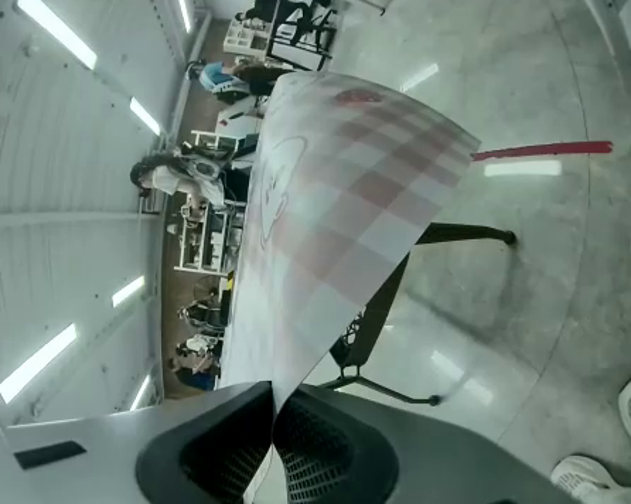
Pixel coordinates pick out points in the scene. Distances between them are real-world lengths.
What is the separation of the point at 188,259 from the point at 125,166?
226.5 centimetres

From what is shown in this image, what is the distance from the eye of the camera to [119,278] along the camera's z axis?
2885mm

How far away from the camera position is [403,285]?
896 mm

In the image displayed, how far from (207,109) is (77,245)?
12.073 feet

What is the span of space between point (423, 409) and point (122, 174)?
4527 millimetres

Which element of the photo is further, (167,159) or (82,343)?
(82,343)

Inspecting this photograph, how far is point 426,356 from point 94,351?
4.07 metres

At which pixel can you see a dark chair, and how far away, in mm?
(377, 315), 498 mm

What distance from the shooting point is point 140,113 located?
2344 millimetres

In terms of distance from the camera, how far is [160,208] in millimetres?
4017

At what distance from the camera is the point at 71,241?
1656mm

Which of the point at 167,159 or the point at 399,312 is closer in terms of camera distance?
the point at 399,312

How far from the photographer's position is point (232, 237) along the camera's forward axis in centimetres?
422.7

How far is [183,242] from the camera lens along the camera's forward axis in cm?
390.8

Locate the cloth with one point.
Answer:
[343,213]

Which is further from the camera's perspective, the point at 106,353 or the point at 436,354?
the point at 106,353

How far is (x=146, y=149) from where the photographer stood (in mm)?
3246

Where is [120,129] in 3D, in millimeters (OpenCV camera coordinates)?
(-2901, -2079, 2325)

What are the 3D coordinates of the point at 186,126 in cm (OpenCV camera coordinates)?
(-261.4, -279.3, 378.7)
